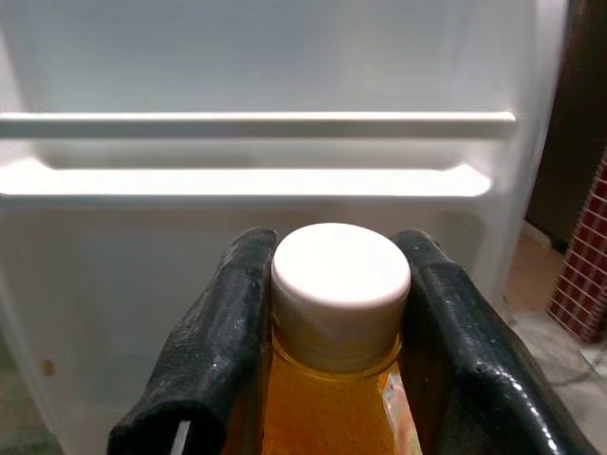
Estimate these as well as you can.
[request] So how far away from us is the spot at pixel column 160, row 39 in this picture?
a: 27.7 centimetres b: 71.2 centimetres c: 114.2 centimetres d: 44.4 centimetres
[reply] a
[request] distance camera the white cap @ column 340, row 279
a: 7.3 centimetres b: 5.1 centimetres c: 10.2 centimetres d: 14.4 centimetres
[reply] a
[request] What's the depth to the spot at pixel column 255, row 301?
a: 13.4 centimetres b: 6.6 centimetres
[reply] b
